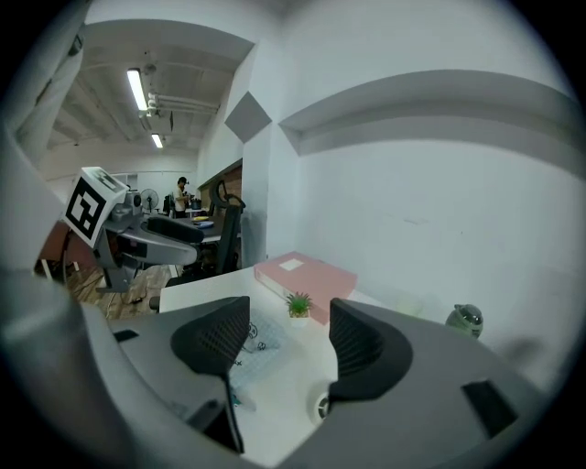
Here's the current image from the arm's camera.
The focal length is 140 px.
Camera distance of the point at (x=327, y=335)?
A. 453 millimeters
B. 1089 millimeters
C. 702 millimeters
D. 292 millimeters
D
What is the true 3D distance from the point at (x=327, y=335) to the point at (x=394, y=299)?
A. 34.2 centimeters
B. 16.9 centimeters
A
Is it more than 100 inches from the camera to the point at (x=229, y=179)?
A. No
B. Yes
A
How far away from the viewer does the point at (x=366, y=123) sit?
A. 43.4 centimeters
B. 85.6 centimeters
A
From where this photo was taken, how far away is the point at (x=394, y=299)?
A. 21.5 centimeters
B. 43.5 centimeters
B
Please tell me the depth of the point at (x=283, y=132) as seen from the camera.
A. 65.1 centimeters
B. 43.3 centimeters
A
